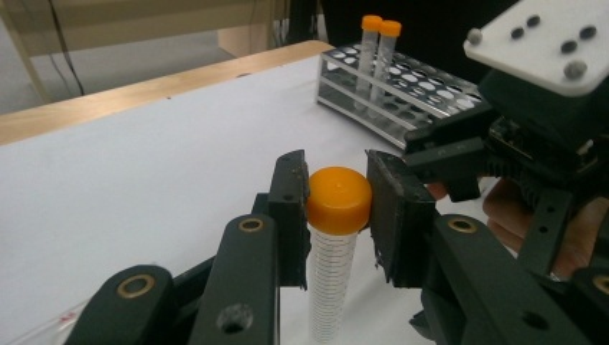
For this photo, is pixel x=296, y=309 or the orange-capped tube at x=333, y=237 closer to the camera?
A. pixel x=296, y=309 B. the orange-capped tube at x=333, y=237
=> B. the orange-capped tube at x=333, y=237
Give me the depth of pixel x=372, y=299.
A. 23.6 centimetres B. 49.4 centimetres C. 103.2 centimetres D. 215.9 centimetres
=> A. 23.6 centimetres
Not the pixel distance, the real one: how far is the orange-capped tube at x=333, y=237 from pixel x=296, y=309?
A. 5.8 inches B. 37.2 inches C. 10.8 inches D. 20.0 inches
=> A. 5.8 inches
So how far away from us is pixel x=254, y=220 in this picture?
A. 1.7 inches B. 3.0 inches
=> B. 3.0 inches
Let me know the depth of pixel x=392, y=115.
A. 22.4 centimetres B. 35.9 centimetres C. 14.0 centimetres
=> B. 35.9 centimetres
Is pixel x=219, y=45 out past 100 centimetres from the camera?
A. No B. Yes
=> B. Yes
